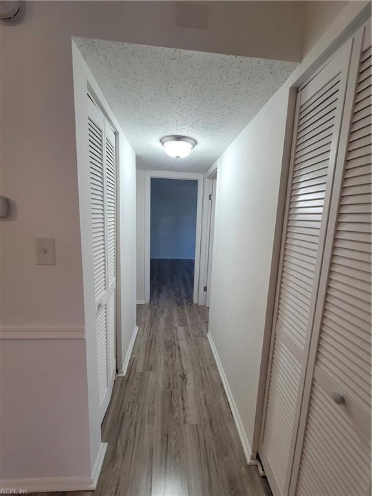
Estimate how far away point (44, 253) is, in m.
0.947
